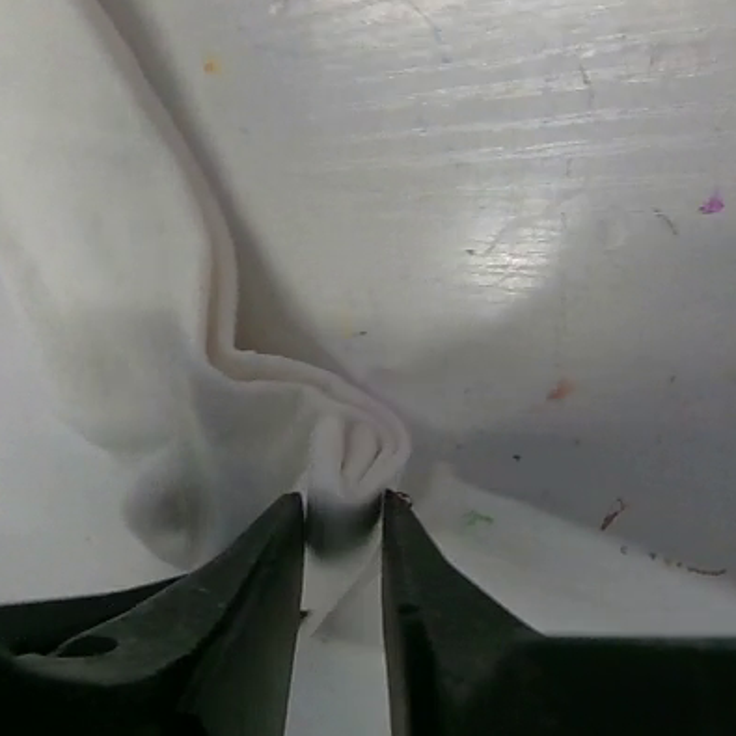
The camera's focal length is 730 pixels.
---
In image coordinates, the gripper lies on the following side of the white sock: right.
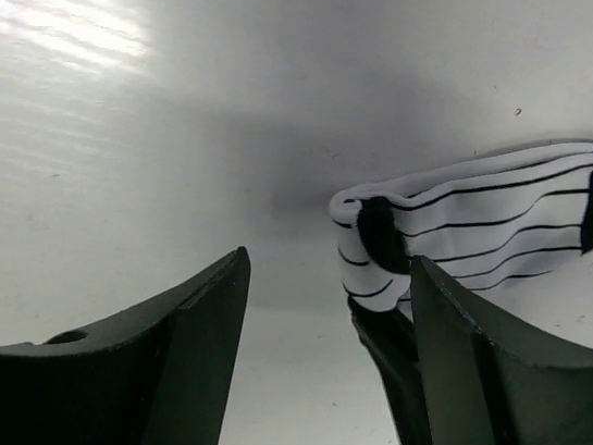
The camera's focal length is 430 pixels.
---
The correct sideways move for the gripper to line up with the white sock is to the right.
